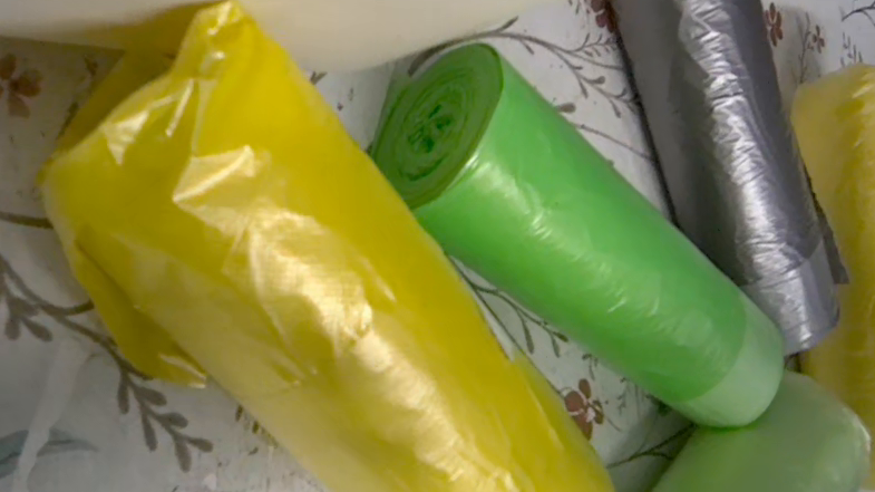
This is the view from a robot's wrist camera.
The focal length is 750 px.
How must the grey roll near column 691, row 9 translate in the camera frame (left/right, up/down, forward/back) to arrive where the darker green roll near column 521, row 199 is?
a. left: 2.6 inches, then up: 2.4 inches, then back: 2.3 inches b. left: 2.6 inches, then down: 2.4 inches, then back: 2.3 inches c. right: 2.6 inches, then down: 2.4 inches, then back: 2.3 inches d. right: 2.6 inches, then up: 2.4 inches, then back: 2.3 inches
=> b
To get to the yellow roll near column 863, row 115, what vertical direction in the photo does the darker green roll near column 521, row 199 need to move in?
a. up b. down
=> a
In terms of width, is the darker green roll near column 521, row 199 smaller than 3 inches?
a. No b. Yes
=> b
Thinking about the darker green roll near column 521, row 199, would the yellow roll near column 863, row 115 need to go farther away from the camera or closer to the camera to end up in the same spot?
a. farther b. closer
=> b
